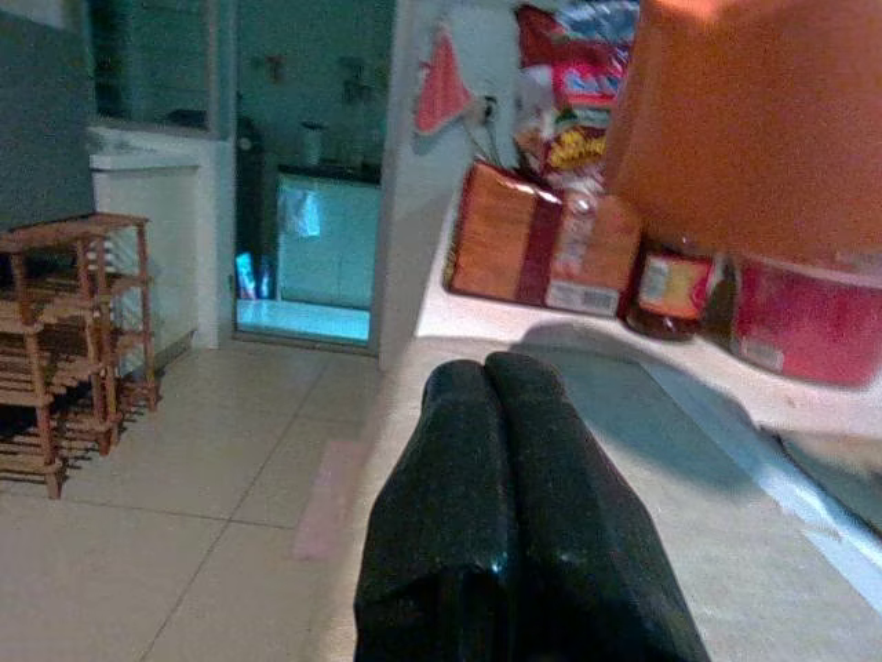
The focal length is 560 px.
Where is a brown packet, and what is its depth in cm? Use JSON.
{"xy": [531, 250], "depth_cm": 51.2}
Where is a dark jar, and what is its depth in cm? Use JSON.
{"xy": [669, 290], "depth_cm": 46.8}
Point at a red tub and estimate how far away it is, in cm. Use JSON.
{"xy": [813, 317], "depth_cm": 40.9}
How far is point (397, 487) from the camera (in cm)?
6.7
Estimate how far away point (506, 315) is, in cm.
49.9
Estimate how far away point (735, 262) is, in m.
0.46
